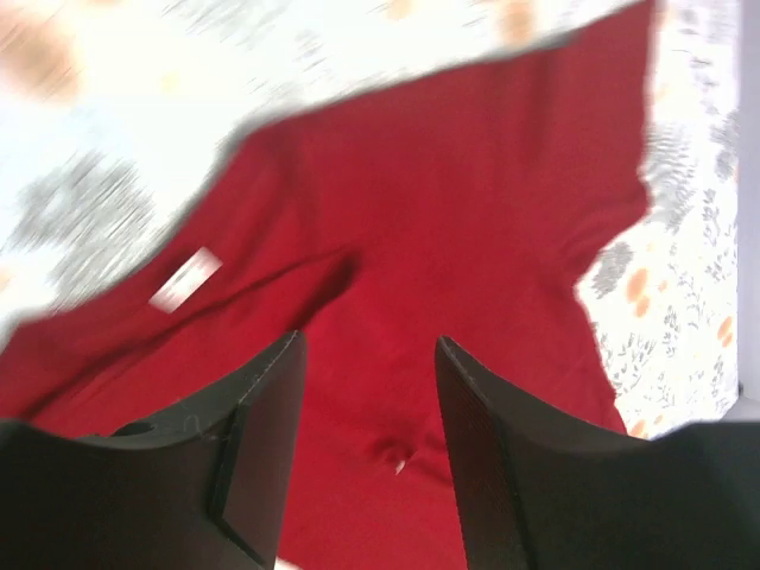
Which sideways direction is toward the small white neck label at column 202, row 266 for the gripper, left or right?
Left.
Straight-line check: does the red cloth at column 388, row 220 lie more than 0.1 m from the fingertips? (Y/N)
Y.
